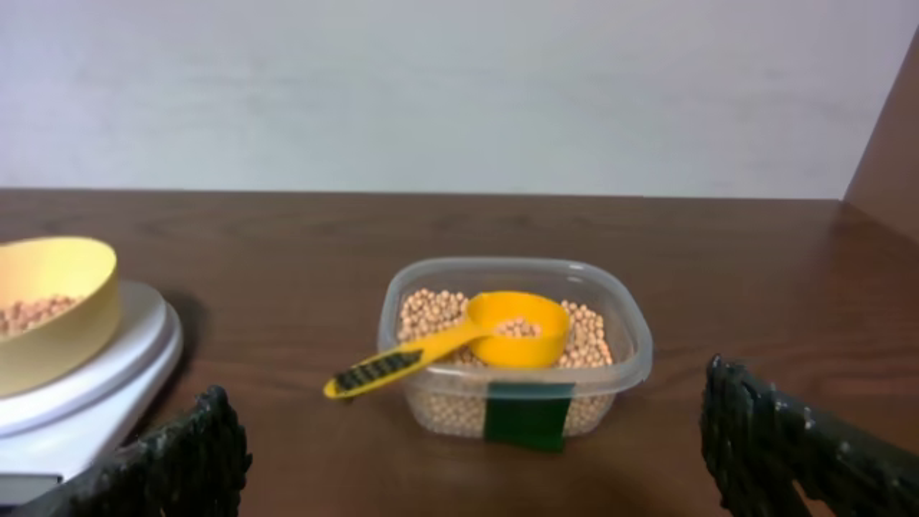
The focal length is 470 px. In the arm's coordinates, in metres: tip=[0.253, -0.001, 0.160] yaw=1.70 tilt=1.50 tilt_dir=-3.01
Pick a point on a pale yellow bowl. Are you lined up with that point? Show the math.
Pale yellow bowl: at (52, 266)
Going straight down, the gripper lands: below the image
Error right in the image ≈ -0.280 m
Error up in the image ≈ 0.211 m
Image right, in the arm's axes = (cos(yaw), sin(yaw)) = (cos(1.70), sin(1.70)) = (-0.129, 0.992)
Image up, in the arm's axes = (-sin(yaw), cos(yaw)) = (-0.992, -0.129)
Move = error right × image right + error up × image up = -0.280 × (-0.129, 0.992) + 0.211 × (-0.992, -0.129) = (-0.173, -0.305) m
Target = tip + move = (0.253, -0.001) + (-0.173, -0.305) = (0.080, -0.306) m
Distance to move = √((-0.173)² + (-0.305)²) = 0.351 m
Lined up (within 0.02 m)? 0.351 ≥ 0.02, so no
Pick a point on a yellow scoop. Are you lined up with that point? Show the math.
Yellow scoop: at (511, 352)
Going straight down, the gripper lands: below the image
Error right in the image ≈ 0.035 m
Error up in the image ≈ 0.140 m
Image right, in the arm's axes = (cos(yaw), sin(yaw)) = (cos(1.70), sin(1.70)) = (-0.129, 0.992)
Image up, in the arm's axes = (-sin(yaw), cos(yaw)) = (-0.992, -0.129)
Move = error right × image right + error up × image up = 0.035 × (-0.129, 0.992) + 0.140 × (-0.992, -0.129) = (-0.143, 0.017) m
Target = tip + move = (0.253, -0.001) + (-0.143, 0.017) = (0.110, 0.016) m
Distance to move = √((-0.143)² + 0.017²) = 0.144 m
Lined up (within 0.02 m)? 0.144 ≥ 0.02, so no
